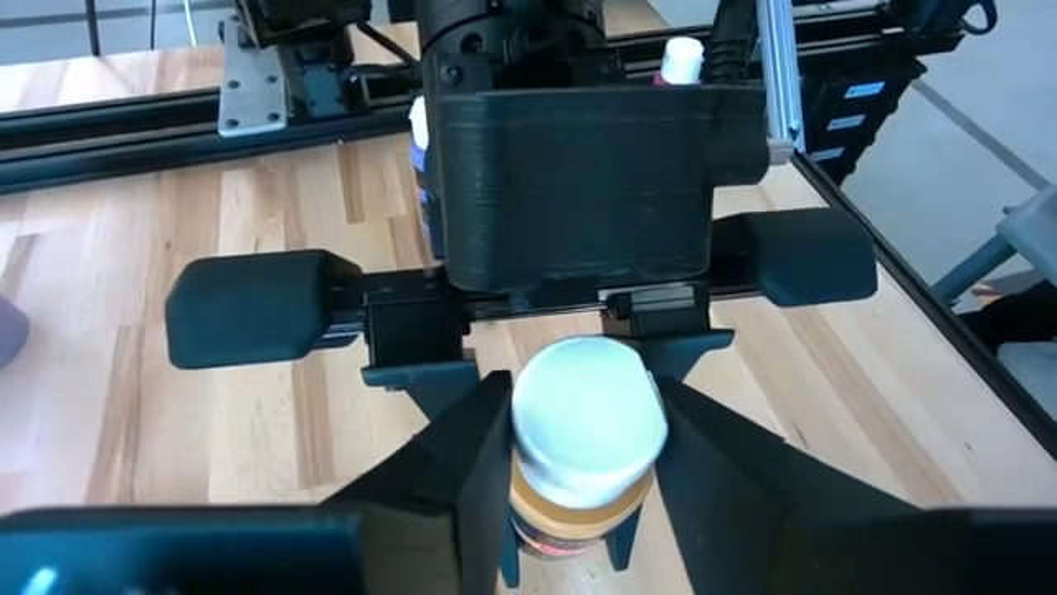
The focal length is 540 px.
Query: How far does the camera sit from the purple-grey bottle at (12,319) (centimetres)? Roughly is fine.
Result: 31
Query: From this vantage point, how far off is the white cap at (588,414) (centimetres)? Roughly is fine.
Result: 9
